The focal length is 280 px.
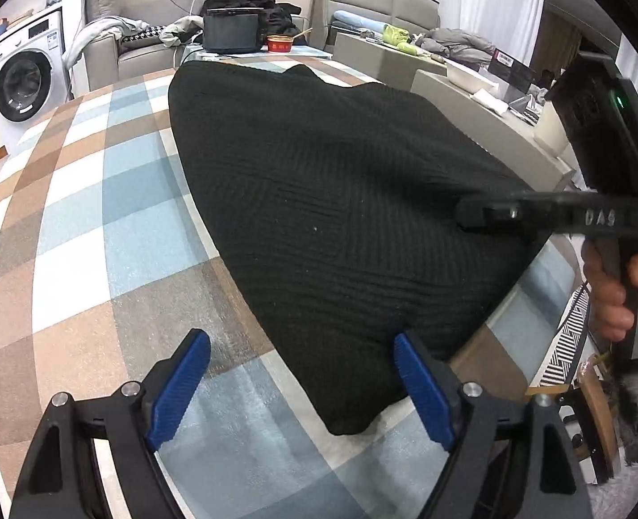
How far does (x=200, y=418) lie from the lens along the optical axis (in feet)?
0.38

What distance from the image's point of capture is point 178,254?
173 millimetres

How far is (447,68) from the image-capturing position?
503 millimetres

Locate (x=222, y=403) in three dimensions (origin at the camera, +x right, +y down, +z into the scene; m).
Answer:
(-0.049, 0.075, 0.123)

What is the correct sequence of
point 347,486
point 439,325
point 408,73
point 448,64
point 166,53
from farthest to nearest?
point 166,53 → point 408,73 → point 448,64 → point 439,325 → point 347,486

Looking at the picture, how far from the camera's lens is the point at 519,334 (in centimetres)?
18.2

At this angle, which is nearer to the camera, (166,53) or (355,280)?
(355,280)

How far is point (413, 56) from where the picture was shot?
849 mm

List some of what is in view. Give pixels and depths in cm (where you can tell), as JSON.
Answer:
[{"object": "black knit garment", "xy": [331, 192], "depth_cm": 20.7}, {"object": "red bowl", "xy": [280, 45], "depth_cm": 107.8}, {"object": "checked tablecloth", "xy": [85, 228], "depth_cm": 16.8}, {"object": "grey side table", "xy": [489, 125], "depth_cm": 43.2}, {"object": "black box", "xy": [231, 30], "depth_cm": 89.2}, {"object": "washing machine", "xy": [23, 85]}]

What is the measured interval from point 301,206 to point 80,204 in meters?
0.21

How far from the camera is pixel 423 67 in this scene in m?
0.86

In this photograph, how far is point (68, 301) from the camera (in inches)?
5.09

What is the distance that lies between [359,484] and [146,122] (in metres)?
0.43

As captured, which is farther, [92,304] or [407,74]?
[407,74]

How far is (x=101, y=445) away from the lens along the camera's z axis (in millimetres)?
88

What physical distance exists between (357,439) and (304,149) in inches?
8.89

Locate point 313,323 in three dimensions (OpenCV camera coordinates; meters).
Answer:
(-0.003, 0.034, 0.143)

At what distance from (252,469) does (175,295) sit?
0.366 feet
